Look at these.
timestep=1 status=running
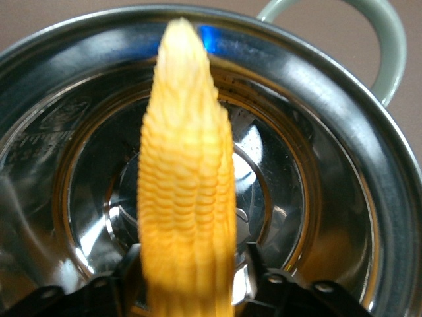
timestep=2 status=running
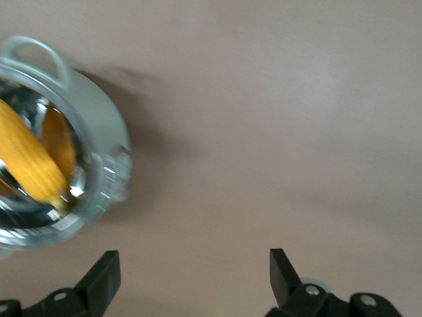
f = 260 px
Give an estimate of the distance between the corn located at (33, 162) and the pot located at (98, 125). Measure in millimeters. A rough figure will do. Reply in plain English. 88mm
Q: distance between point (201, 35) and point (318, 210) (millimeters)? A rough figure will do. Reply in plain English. My estimate is 376mm.
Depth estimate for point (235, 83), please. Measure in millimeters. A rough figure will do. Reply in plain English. I'd say 411mm.
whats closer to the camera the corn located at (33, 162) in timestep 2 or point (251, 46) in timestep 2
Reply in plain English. That's the corn located at (33, 162) in timestep 2.
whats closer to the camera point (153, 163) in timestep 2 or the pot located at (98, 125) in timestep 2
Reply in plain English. The pot located at (98, 125) in timestep 2.
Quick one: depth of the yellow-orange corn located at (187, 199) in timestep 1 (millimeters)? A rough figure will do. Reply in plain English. 115mm, roughly.
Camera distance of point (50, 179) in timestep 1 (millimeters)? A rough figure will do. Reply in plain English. Its depth is about 174mm.
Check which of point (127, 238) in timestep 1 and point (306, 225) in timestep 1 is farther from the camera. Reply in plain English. Point (127, 238) in timestep 1 is the farther one.
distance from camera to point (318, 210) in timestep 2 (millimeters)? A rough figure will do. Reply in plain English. It's about 487mm away.
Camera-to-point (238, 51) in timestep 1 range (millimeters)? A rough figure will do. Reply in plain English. The camera is 109mm from point (238, 51) in timestep 1.
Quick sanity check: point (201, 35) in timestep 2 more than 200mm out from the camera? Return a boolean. true
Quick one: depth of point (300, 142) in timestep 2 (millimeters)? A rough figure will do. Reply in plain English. The depth is 444mm.
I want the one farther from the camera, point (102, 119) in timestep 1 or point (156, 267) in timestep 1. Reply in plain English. That's point (102, 119) in timestep 1.
